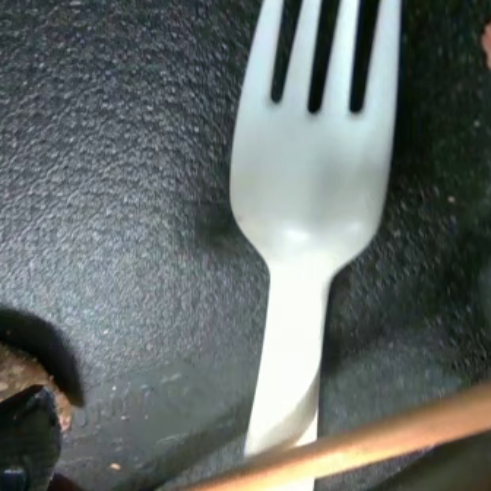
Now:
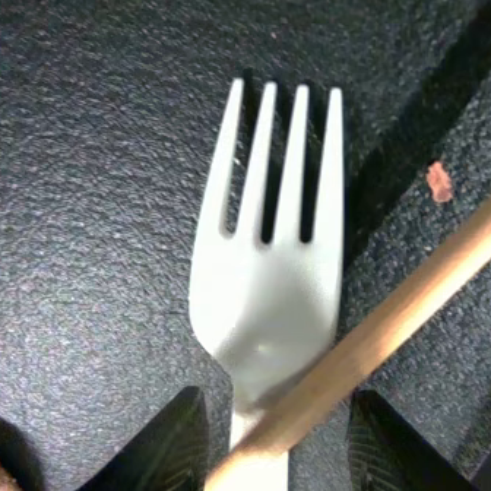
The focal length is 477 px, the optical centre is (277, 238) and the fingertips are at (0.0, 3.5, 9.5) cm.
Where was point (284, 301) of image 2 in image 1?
[331, 176]
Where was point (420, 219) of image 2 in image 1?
[471, 91]
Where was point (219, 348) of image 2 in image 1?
[254, 231]
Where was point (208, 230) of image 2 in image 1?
[252, 101]
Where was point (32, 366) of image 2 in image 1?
[65, 262]
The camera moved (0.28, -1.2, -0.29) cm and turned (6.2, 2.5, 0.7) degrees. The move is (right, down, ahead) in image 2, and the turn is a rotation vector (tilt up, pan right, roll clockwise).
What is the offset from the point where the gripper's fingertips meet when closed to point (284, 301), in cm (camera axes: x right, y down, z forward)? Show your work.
Match in image 1: (331, 176)
Lens distortion: small
With the camera's turn undone = (331, 176) rotated by (-6.2, -2.5, -0.7) degrees = (309, 228)
Disparity in y = 228 - 301 = -73 px
Pixels from centre = 228 - 238 = -10 px
Depth = (focal length * move down - pixels from centre * move ahead) / disparity = (477 * (-1.2) - (-10) * (-0.29)) / (-73) = (-572.4 - 2.9) / (-73) = -575.3 / (-73) = 7.9 cm
Right of the camera = (x - centre x) * depth / focal length = (284 - 277) * 7.9 / 477 = 0.1 cm
Down from the camera = (y - centre y) * depth / focal length = (301 - 238) * 7.9 / 477 = 1.0 cm
From the fingertips = (right, down, depth) - fingertips = (0.1, 1.0, 7.9) - (0.0, 3.5, 9.5) = (0.1, -2.5, -1.6) cm
Between the fingers? no
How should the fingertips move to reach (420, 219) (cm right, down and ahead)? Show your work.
Match in image 1: (471, 91)
Lens distortion: small
With the camera's turn undone = (471, 91) rotated by (-6.2, -2.5, -0.7) degrees = (441, 146)
Disparity in y = 146 - 219 = -73 px
Pixels from centre = 146 - 238 = -92 px
Depth = (focal length * move down - pixels from centre * move ahead) / disparity = (477 * (-1.2) - (-92) * (-0.29)) / (-73) = (-572.4 - 26.68) / (-73) = -599.08 / (-73) = 8.2 cm
Right of the camera = (x - centre x) * depth / focal length = (420 - 277) * 8.2 / 477 = 2.5 cm
Down from the camera = (y - centre y) * depth / focal length = (219 - 238) * 8.2 / 477 = -0.3 cm
From the fingertips = (right, down, depth) - fingertips = (2.5, -0.3, 8.2) - (0.0, 3.5, 9.5) = (2.5, -3.8, -1.3) cm
Between the fingers? no
